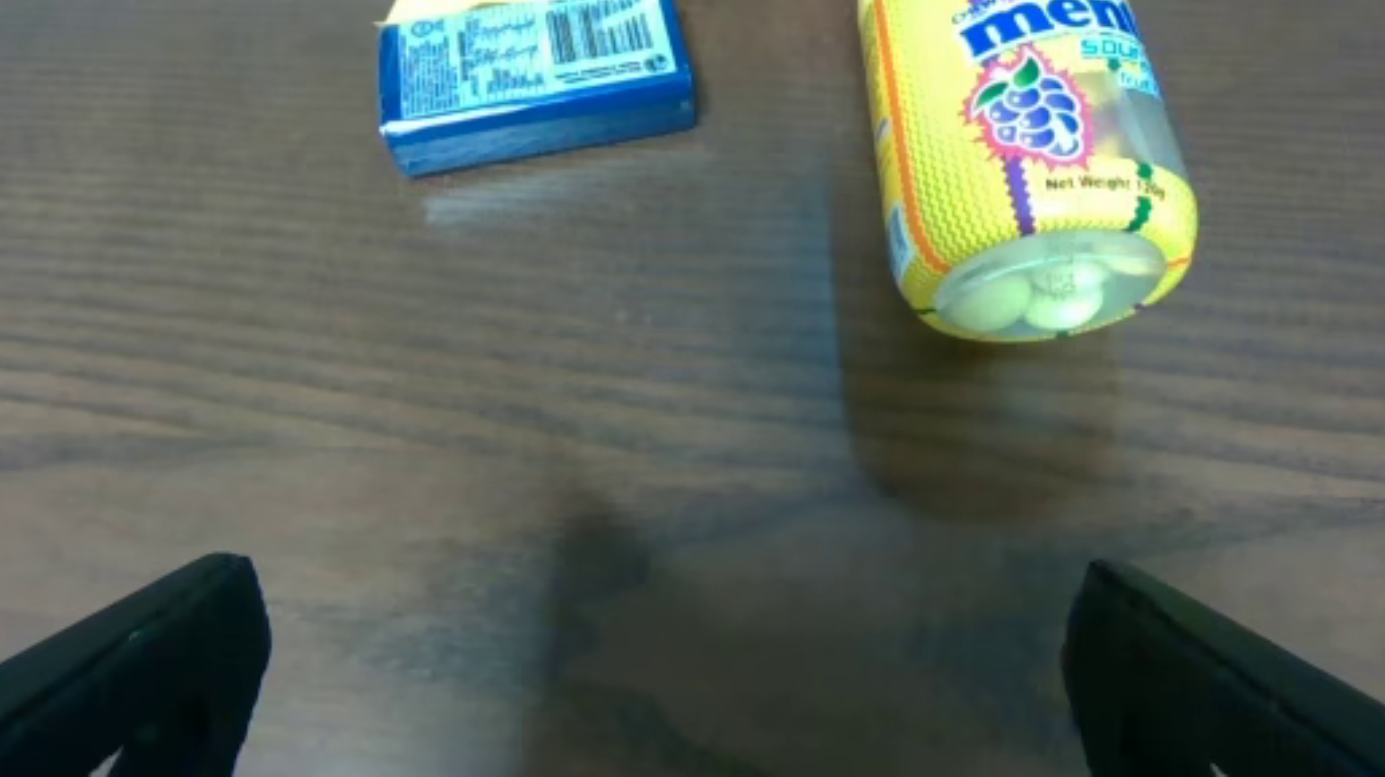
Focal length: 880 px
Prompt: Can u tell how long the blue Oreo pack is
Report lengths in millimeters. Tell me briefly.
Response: The real-world length of the blue Oreo pack comes to approximately 75 millimetres.

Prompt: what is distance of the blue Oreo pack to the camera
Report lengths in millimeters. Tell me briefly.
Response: The camera is separated from the blue Oreo pack by 214 millimetres.

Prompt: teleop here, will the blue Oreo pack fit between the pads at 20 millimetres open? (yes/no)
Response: No.

